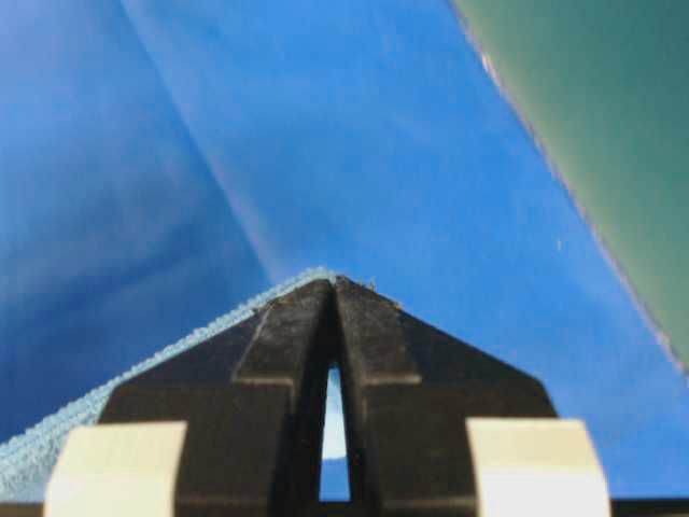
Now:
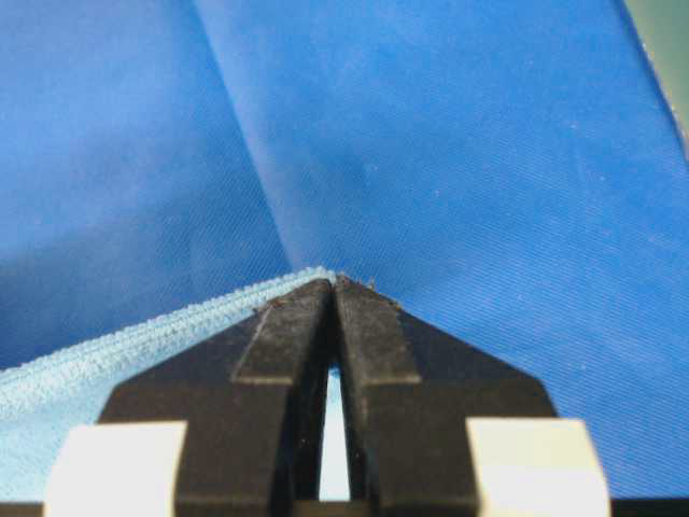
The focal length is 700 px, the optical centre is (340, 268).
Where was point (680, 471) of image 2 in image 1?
[454, 205]
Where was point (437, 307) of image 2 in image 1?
[271, 112]
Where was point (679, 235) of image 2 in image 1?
[441, 52]
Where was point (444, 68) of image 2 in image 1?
out of view
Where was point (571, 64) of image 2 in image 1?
out of view
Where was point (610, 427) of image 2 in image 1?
[403, 181]
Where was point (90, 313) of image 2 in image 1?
[15, 135]
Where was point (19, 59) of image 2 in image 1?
out of view
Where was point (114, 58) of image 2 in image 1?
out of view
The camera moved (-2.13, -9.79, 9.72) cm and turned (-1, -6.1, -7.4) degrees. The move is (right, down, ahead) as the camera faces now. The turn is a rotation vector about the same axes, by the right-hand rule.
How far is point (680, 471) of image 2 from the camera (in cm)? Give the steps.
Same point in image 1: (454, 205)
Lens distortion: small
Corrected for the turn = (454, 205) rotated by (1, 6.1, 7.4) degrees = (540, 212)
Disparity in y = 212 - 471 = -259 px
Pixels from centre = 212 - 268 = -56 px
Depth = (focal length × move down - pixels from centre × move ahead) / disparity = (700 × (-9.79) - (-56) × 9.72) / (-259) = (-6853 - (-544.32)) / (-259) = -6308.68 / (-259) = 24.4 cm
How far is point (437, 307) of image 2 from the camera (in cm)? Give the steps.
Same point in image 1: (271, 112)
Lens distortion: small
Corrected for the turn = (271, 112) rotated by (1, 6.1, 7.4) degrees = (367, 97)
Disparity in y = 97 - 307 = -210 px
Pixels from centre = 97 - 268 = -171 px
Depth = (focal length × move down - pixels from centre × move ahead) / disparity = (700 × (-9.79) - (-171) × 9.72) / (-210) = (-6853 - (-1662.12)) / (-210) = -5190.88 / (-210) = 24.7 cm
